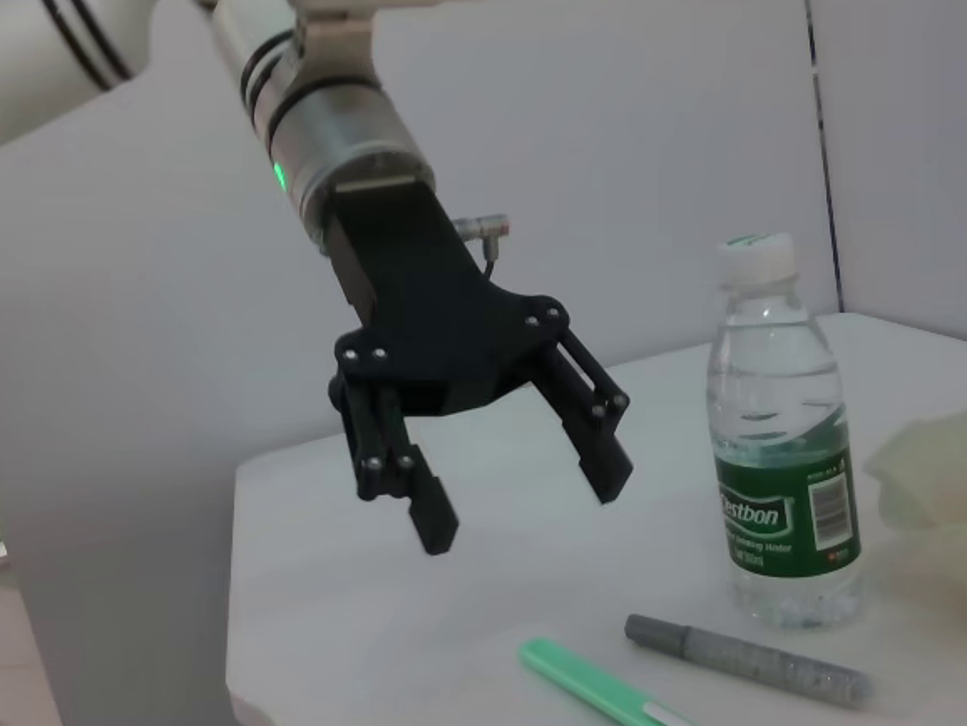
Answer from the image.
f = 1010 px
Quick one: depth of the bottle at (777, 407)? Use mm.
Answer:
448 millimetres
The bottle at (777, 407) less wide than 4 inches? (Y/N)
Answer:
Y
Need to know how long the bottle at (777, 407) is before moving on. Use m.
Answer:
0.181 metres
